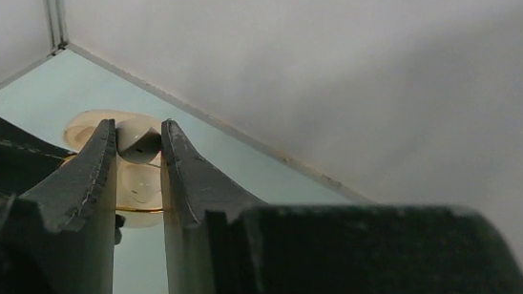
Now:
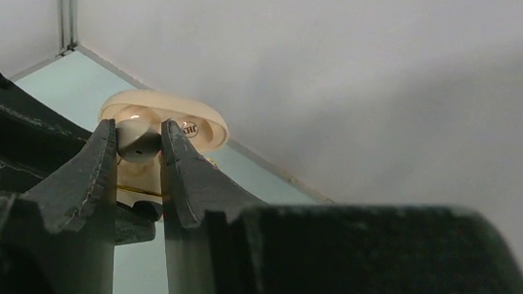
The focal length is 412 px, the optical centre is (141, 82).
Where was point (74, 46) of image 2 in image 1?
[65, 44]
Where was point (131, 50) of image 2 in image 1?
[123, 45]
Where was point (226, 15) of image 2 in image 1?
[214, 3]
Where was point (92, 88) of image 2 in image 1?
[87, 87]
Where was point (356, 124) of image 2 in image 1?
[352, 102]
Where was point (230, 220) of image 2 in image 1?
on the gripper
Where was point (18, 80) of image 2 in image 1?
[13, 85]
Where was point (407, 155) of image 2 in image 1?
[405, 129]
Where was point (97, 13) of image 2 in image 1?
[87, 11]
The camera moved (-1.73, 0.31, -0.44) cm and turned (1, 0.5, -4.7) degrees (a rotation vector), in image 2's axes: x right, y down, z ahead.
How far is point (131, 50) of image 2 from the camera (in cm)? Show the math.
Same point in image 1: (123, 45)
Lens distortion: small
Corrected for the turn = (123, 45) rotated by (-1, -0.5, 4.7) degrees = (122, 51)
Parallax in x = 122 - 131 = -9 px, too small to triangulate
Depth ≈ 82.2 cm
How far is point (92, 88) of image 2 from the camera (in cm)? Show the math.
Same point in image 1: (87, 87)
Lens distortion: small
Corrected for the turn = (87, 87) rotated by (-1, -0.5, 4.7) degrees = (83, 90)
Parallax in x = 83 - 92 = -9 px, too small to triangulate
Depth ≈ 80.8 cm
